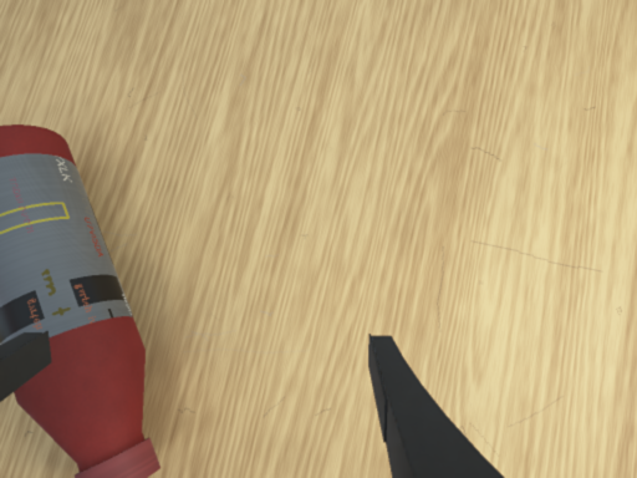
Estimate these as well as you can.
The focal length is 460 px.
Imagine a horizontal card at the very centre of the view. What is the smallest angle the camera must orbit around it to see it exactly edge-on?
79 degrees
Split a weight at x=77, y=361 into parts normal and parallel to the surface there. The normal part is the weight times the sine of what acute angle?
63 degrees
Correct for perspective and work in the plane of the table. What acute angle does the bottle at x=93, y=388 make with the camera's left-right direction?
65 degrees
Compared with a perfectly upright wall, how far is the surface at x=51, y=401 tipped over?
67 degrees
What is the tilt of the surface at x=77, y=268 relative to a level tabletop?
51 degrees
